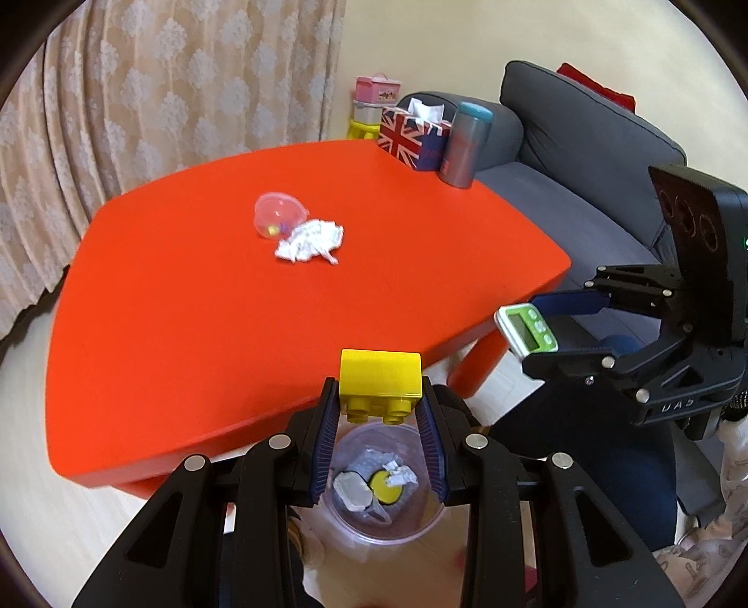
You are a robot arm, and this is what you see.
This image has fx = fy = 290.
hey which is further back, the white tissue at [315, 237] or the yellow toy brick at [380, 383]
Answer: Probably the white tissue.
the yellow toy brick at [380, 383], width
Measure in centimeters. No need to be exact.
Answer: Roughly 3 cm.
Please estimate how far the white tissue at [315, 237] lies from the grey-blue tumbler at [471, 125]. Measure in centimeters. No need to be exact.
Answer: I get 33 cm.
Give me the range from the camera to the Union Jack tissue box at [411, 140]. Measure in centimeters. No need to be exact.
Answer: 46 cm, roughly.
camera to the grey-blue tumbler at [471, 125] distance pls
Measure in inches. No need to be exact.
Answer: About 15 in from the camera.
